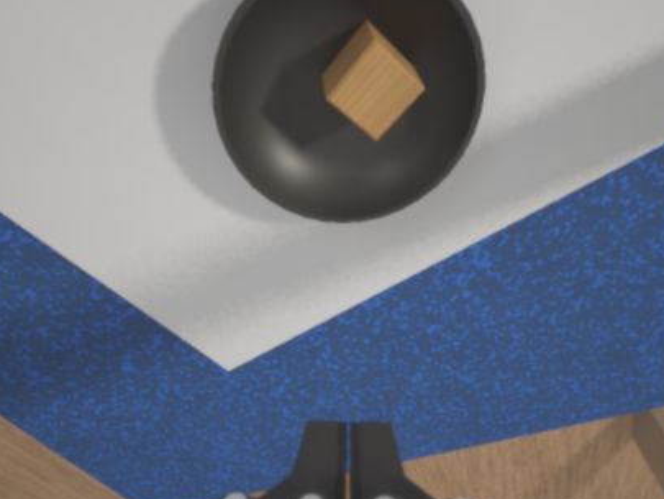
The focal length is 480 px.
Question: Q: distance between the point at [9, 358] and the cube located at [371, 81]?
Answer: 29.2 cm

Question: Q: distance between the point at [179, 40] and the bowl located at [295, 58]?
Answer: 4.6 cm

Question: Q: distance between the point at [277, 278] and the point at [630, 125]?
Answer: 19.6 cm

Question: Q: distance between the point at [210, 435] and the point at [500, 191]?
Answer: 29.4 cm

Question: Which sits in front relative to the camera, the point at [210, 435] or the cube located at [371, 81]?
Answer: The cube located at [371, 81]

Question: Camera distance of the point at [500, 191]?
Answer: 25.3 cm

